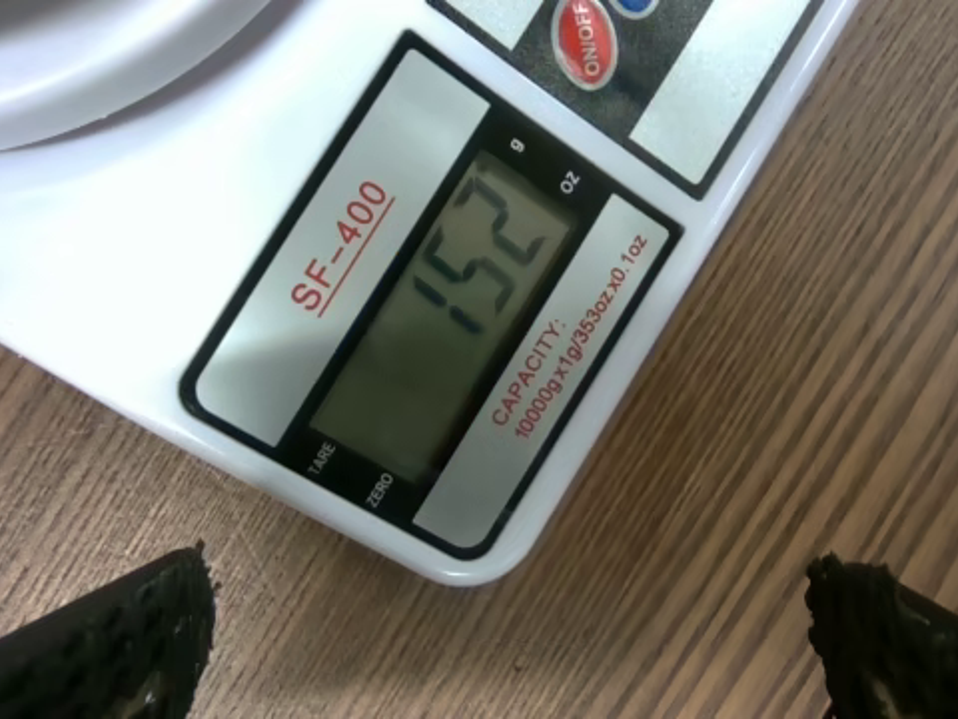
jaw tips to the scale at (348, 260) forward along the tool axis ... 3 cm
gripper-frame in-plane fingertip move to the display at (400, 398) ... 2 cm to the left and 2 cm up
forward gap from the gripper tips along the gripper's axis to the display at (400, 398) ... 2 cm
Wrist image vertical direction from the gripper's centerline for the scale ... up
